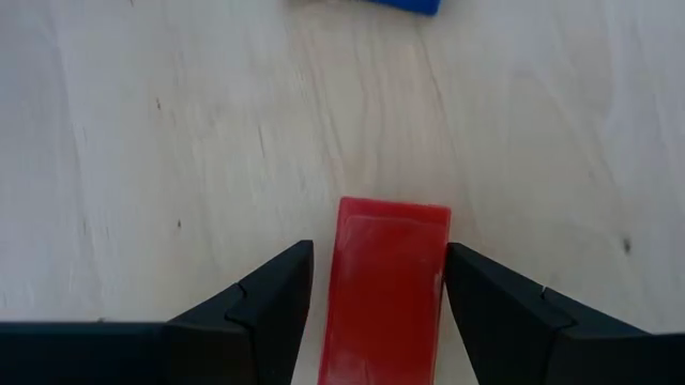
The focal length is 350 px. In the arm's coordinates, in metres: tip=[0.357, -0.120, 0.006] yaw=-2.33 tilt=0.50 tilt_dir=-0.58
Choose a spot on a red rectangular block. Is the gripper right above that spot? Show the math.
Red rectangular block: pixel (391, 236)
Where the gripper would land: (377, 256)
Offset right in the image: about 0.004 m
Offset up in the image: about 0.006 m
Image right, in the arm's axes = (cos(yaw), sin(yaw)) = (cos(-2.33), sin(-2.33)) = (-0.688, -0.725)
Image up, in the arm's axes = (-sin(yaw), cos(yaw)) = (0.725, -0.688)
Move = offset right * image right + offset up * image up = 0.004 * (-0.688, -0.725) + 0.006 * (0.725, -0.688) = (0.002, -0.007) m
Target = tip + move = (0.357, -0.120) + (0.002, -0.007) = (0.359, -0.127) m
Distance to move = sqrt(0.002^2 + (-0.007)^2) = 0.007 m
Lined up (within 0.02 m)? 0.007 < 0.02, so yes
